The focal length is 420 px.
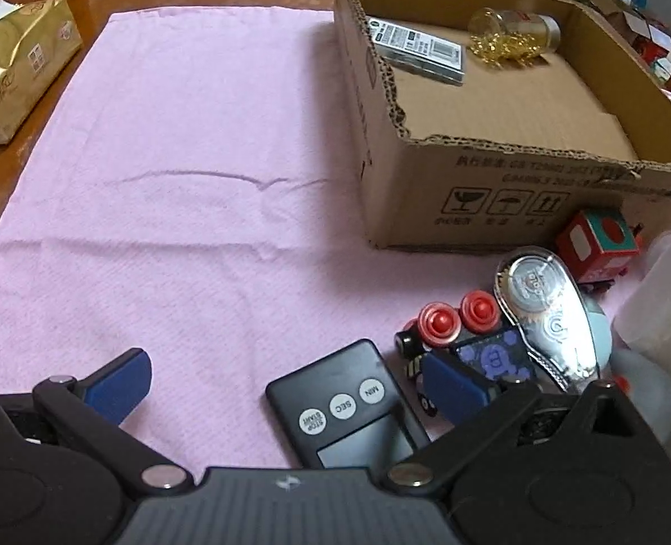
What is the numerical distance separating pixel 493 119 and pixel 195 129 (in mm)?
203

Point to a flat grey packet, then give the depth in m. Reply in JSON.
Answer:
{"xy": [421, 50], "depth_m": 0.281}

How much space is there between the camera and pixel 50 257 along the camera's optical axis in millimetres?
187

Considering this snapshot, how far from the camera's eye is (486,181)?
0.565ft

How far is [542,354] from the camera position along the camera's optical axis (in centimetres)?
16.7

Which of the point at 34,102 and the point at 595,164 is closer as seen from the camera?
the point at 595,164

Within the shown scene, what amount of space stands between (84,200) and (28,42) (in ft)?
0.505

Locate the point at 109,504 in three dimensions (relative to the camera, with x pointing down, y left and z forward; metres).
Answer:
(0.035, 0.032, 0.048)

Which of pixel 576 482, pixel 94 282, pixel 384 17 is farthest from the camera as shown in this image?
pixel 384 17

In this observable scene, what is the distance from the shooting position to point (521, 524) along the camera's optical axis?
4.8 cm

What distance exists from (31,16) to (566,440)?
15.48 inches

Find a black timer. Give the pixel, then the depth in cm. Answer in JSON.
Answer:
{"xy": [343, 410], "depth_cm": 16.6}

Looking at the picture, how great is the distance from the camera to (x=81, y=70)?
269 mm

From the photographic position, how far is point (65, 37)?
0.256m

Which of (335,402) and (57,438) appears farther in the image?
(335,402)

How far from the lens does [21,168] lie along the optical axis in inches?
8.49

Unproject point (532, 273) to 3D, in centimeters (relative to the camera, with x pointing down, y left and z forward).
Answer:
(0.1, -9.5, 18.7)

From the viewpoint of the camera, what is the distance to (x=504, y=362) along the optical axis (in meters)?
0.166

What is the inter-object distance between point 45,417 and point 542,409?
11.6 centimetres

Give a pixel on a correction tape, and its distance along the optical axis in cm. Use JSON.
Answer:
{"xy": [545, 319], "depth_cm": 17.4}

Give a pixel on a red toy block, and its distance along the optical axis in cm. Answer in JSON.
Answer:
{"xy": [599, 235], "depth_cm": 18.3}

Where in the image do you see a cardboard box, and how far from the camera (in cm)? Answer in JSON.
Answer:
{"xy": [506, 191], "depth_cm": 17.9}
